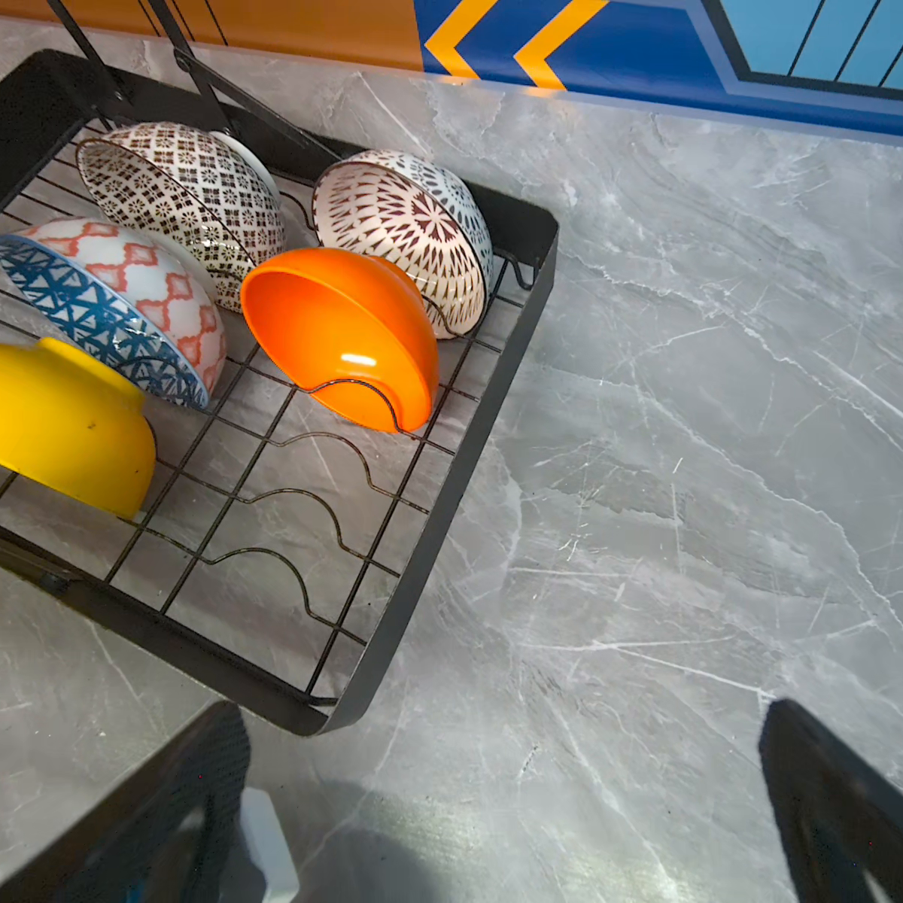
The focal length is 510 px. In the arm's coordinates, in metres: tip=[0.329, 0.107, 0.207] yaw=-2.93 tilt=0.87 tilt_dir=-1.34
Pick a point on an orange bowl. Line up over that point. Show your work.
Orange bowl: at (346, 335)
Spot straight below the gripper: (523, 692)
Error right in the image: about -0.104 m
Error up in the image: about 0.178 m
Image right, in the arm's axes = (cos(yaw), sin(yaw)) = (cos(-2.93), sin(-2.93)) = (-0.978, -0.210)
Image up, in the arm's axes = (-sin(yaw), cos(yaw)) = (0.210, -0.978)
Move = error right * image right + error up * image up = -0.104 * (-0.978, -0.210) + 0.178 * (0.210, -0.978) = (0.139, -0.152) m
Goal = tip + move = (0.329, 0.107) + (0.139, -0.152) = (0.468, -0.045) m
Distance to move = sqrt(0.139^2 + (-0.152)^2) = 0.206 m
Lined up before the move (within 0.02 m)? 0.206 >= 0.02, so no
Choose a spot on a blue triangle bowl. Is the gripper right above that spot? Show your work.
Blue triangle bowl: at (120, 313)
Spot straight below the gripper: (523, 692)
Error right in the image: about -0.198 m
Error up in the image: about 0.158 m
Image right, in the arm's axes = (cos(yaw), sin(yaw)) = (cos(-2.93), sin(-2.93)) = (-0.978, -0.210)
Image up, in the arm's axes = (-sin(yaw), cos(yaw)) = (0.210, -0.978)
Move = error right * image right + error up * image up = -0.198 * (-0.978, -0.210) + 0.158 * (0.210, -0.978) = (0.227, -0.113) m
Goal = tip + move = (0.329, 0.107) + (0.227, -0.113) = (0.556, -0.006) m
Distance to move = sqrt(0.227^2 + (-0.113)^2) = 0.254 m
Lined up (within 0.02 m)? 0.254 >= 0.02, so no
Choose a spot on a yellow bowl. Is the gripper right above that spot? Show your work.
Yellow bowl: at (25, 421)
Spot straight below the gripper: (523, 692)
Error right in the image: about -0.224 m
Error up in the image: about 0.103 m
Image right, in the arm's axes = (cos(yaw), sin(yaw)) = (cos(-2.93), sin(-2.93)) = (-0.978, -0.210)
Image up, in the arm's axes = (-sin(yaw), cos(yaw)) = (0.210, -0.978)
Move = error right * image right + error up * image up = -0.224 * (-0.978, -0.210) + 0.103 * (0.210, -0.978) = (0.241, -0.054) m
Goal = tip + move = (0.329, 0.107) + (0.241, -0.054) = (0.570, 0.053) m
Distance to move = sqrt(0.241^2 + (-0.054)^2) = 0.247 m
Lined up (within 0.02 m)? 0.247 >= 0.02, so no
